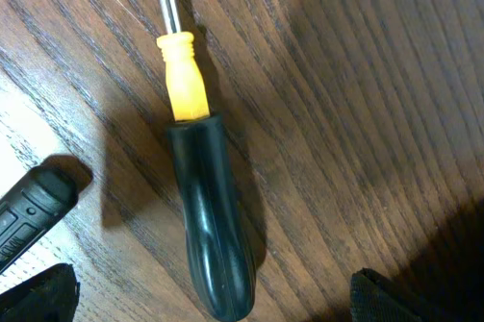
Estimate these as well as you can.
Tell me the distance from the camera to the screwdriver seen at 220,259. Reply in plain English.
The camera is 102 mm from the screwdriver seen at 220,259.

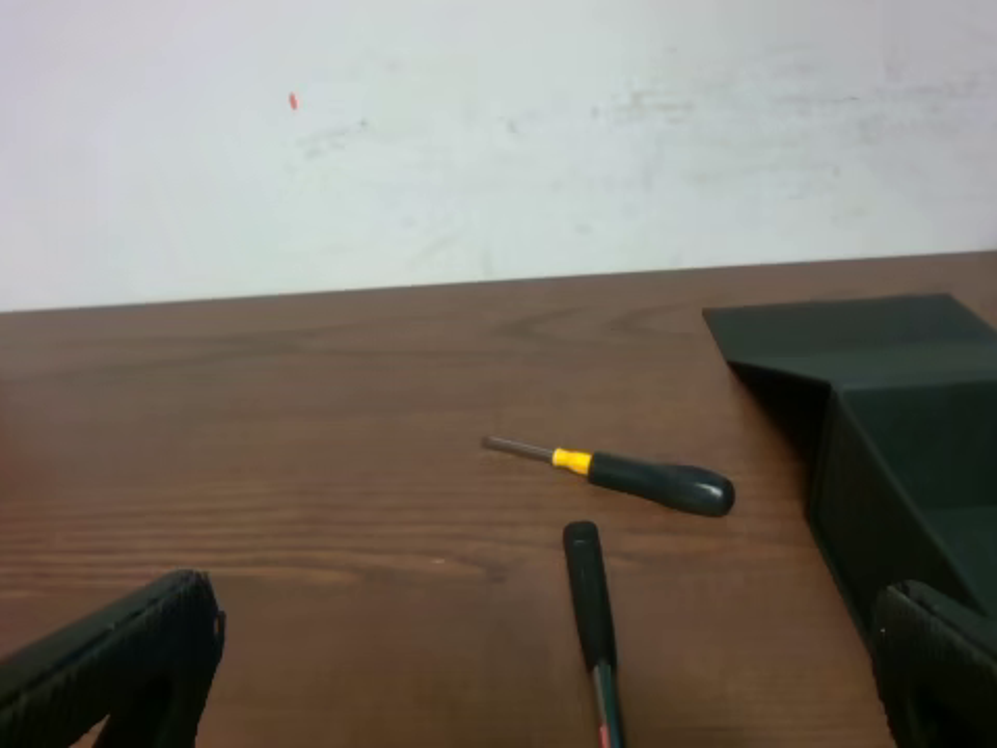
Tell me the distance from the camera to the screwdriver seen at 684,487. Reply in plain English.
The camera is 345 mm from the screwdriver seen at 684,487.

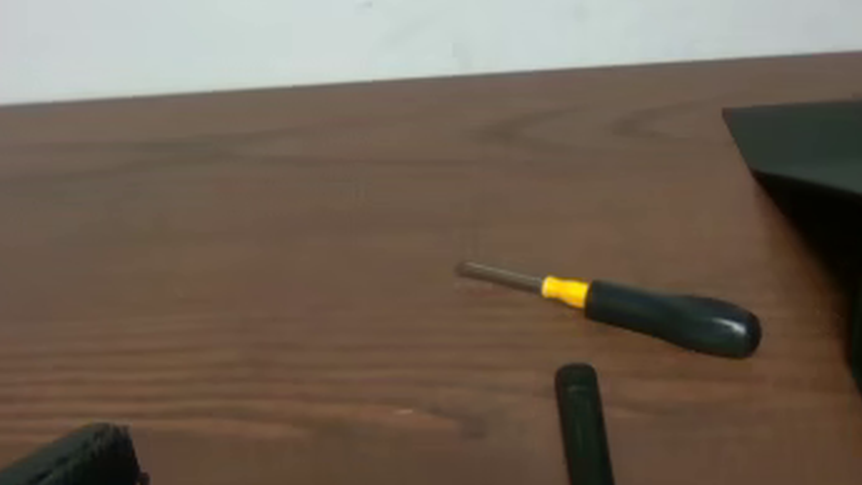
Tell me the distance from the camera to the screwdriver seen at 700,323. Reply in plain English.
The camera is 345 mm from the screwdriver seen at 700,323.

